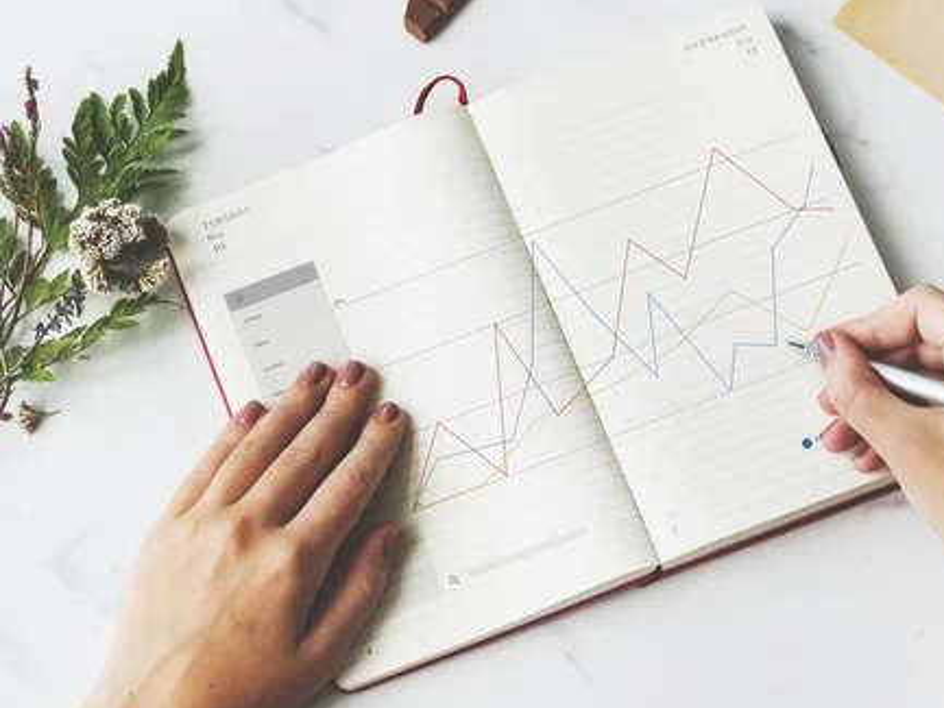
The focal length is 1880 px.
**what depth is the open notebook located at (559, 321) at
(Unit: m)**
0.824 m

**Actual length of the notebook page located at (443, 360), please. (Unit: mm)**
220 mm

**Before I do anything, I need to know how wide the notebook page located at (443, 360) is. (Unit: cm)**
14.3 cm

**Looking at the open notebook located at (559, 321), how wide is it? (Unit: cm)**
28.5 cm

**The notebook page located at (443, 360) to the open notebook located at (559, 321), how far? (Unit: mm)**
53 mm

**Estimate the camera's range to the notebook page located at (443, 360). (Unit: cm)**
81.9 cm

